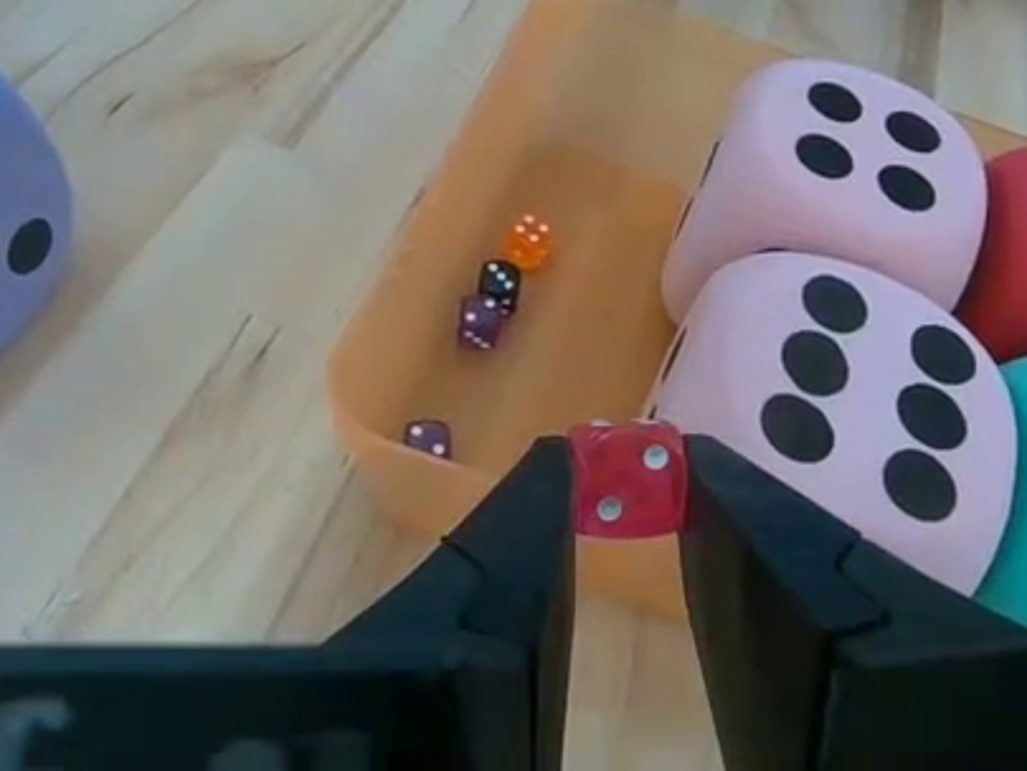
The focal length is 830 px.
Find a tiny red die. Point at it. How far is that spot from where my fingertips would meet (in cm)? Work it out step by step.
Where the fingertips would meet: pixel (632, 466), depth: about 11.0 cm
Tiny red die: pixel (627, 455), depth: about 10.1 cm
Forward = object depth - fingertip depth = 10.1 - 11.0 = -0.9 cm
Right of the fingertips: about -0.1 cm
Down from the fingertips: about -0.3 cm
Straight-line distance = sqrt(forward^2 + right^2 + down^2) = sqrt((-0.9)^2 + (-0.1)^2 + (-0.3)^2) = 1.0 cm
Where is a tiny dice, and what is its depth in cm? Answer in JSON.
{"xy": [503, 275], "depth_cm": 27.2}
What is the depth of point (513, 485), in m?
0.089
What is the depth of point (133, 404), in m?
0.243
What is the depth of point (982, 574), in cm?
18.0
